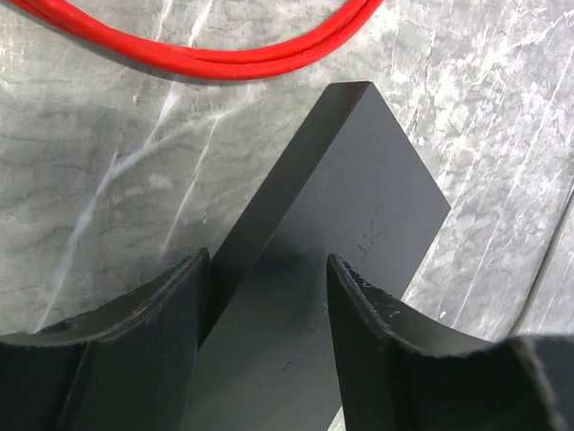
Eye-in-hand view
Which is at a greater distance from the camera, the surface at (42, 417) or the box @ (362, 194)? Tell me briefly. Don't guess: give missing if it isn't shown.
The farther one is the box @ (362, 194).

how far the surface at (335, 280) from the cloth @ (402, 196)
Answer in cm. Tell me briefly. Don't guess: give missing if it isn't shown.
missing

